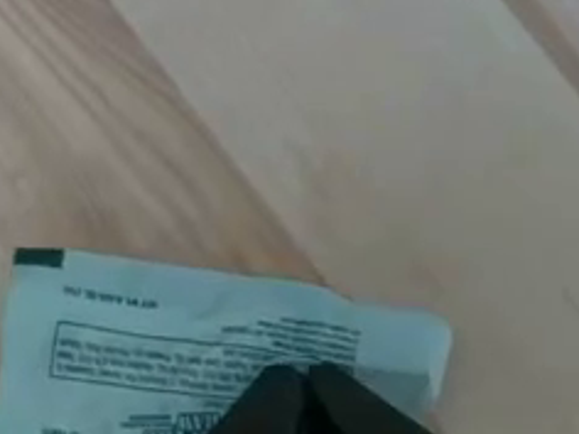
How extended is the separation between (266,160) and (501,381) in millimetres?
44

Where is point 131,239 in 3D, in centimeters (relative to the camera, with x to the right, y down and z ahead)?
(-2.2, 0.3, 11.1)

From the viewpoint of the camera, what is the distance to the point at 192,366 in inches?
4.03

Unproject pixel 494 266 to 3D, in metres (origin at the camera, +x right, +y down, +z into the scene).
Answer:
(0.028, 0.007, 0.110)

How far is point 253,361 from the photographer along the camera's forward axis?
0.103m

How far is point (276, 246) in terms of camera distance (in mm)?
111

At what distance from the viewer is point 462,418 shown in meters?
0.109

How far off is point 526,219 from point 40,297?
67 mm

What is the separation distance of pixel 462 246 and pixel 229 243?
0.032m

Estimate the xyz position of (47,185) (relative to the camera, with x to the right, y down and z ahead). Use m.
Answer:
(-0.035, -0.005, 0.112)

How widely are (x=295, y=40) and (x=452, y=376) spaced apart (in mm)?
51

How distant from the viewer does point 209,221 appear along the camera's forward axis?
0.111 m

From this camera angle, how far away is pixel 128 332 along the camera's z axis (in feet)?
0.337

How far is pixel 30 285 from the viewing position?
0.354 feet

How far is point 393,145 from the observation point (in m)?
0.112

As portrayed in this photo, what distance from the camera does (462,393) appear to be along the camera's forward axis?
109mm

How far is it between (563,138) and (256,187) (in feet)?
0.139

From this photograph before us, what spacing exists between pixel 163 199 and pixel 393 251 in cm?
3.3
